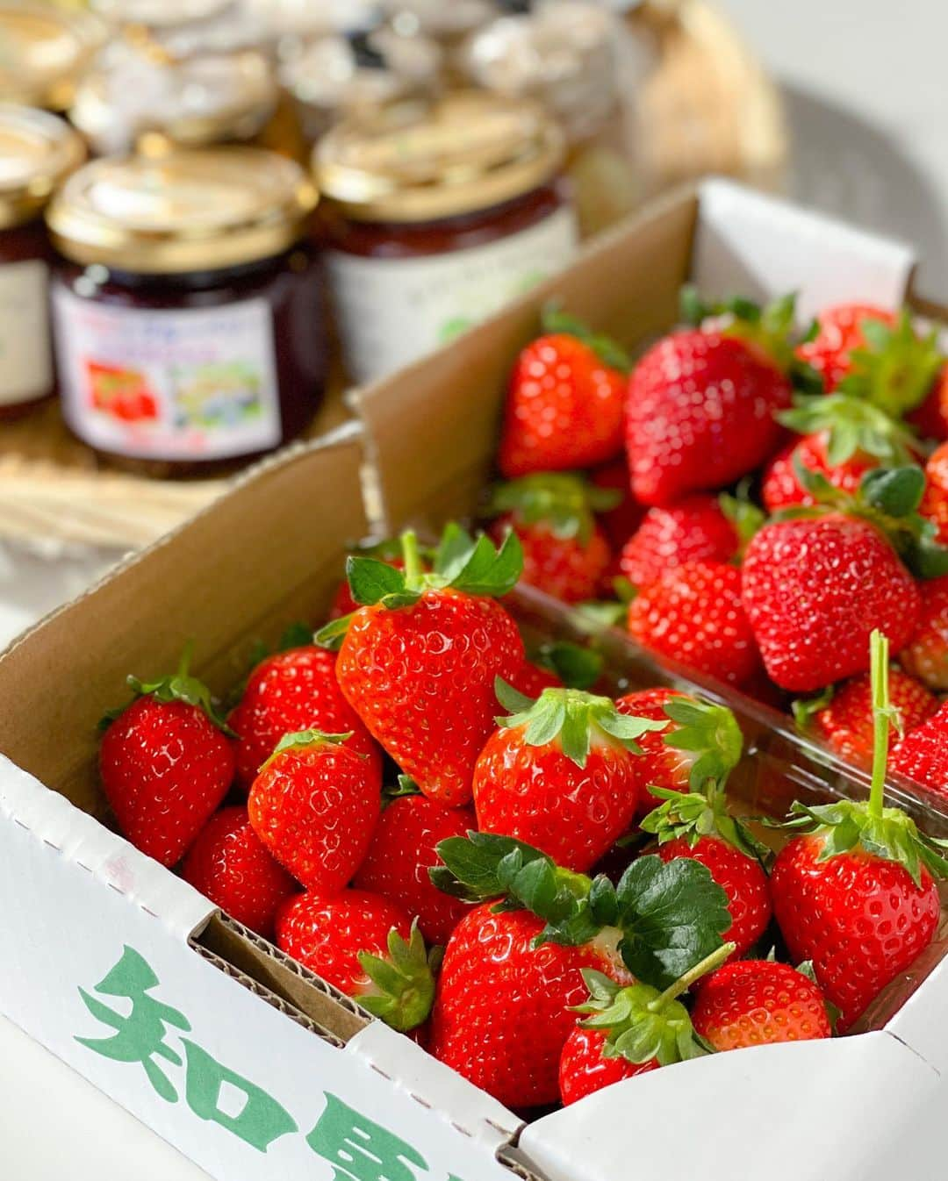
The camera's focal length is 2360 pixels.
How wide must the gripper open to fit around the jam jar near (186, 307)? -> I'd estimate 6 centimetres.
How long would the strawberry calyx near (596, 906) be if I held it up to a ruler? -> Roughly 5 centimetres at its longest.
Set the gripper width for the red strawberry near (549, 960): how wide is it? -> Around 4 centimetres, I'd say.
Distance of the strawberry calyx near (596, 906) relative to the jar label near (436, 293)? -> Roughly 23 centimetres in a straight line.
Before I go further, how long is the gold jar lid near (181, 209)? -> Around 6 centimetres long.
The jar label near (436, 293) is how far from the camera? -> It's about 57 centimetres away.
